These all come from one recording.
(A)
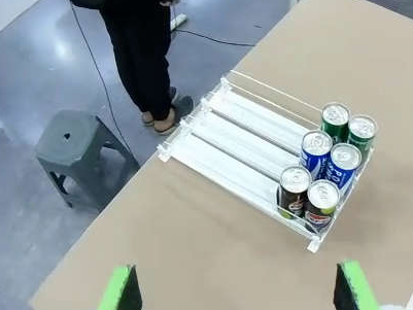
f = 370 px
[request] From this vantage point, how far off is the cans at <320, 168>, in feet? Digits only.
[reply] 2.0
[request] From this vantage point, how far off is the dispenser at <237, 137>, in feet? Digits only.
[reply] 2.6
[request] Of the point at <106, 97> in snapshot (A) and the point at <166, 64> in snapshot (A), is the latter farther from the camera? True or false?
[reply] False
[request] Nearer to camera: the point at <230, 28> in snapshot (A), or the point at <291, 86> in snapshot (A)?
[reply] point at <291, 86> in snapshot (A)
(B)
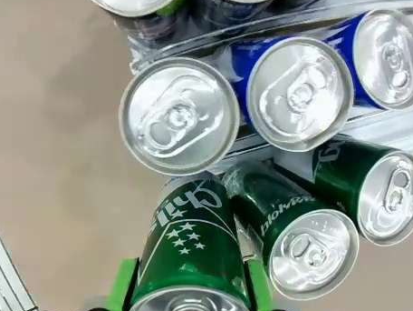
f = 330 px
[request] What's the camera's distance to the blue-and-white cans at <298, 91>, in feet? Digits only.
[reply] 0.5
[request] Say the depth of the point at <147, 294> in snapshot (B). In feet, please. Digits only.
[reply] 0.3
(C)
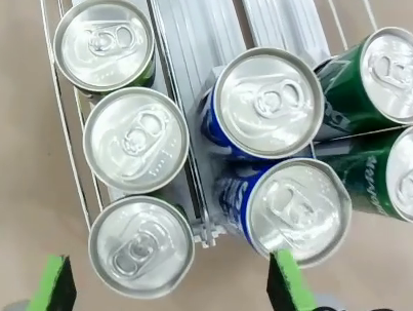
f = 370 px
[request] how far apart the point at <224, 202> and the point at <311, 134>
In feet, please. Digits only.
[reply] 0.3
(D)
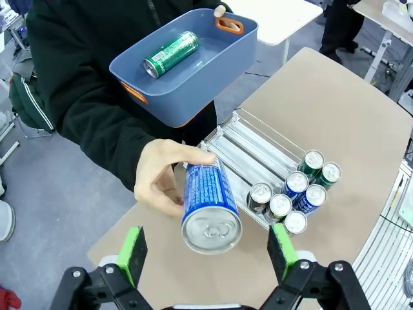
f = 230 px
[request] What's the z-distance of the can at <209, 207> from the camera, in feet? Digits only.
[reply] 0.7
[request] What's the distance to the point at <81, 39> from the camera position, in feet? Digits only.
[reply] 1.3
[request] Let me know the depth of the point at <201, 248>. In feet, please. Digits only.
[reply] 0.7
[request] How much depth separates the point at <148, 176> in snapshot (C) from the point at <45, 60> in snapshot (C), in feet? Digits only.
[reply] 0.4
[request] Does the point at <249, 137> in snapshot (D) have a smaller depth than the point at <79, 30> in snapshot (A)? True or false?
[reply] True
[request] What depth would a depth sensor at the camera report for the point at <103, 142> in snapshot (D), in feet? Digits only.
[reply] 1.2
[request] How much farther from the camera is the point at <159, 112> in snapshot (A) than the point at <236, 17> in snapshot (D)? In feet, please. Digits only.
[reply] 4.4
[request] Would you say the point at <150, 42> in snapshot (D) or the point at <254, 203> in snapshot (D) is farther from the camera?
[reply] point at <254, 203> in snapshot (D)
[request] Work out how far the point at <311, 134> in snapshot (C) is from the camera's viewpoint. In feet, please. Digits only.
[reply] 0.5
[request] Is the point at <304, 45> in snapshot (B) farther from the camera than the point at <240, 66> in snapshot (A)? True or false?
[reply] False
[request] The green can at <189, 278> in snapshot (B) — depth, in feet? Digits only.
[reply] 0.3
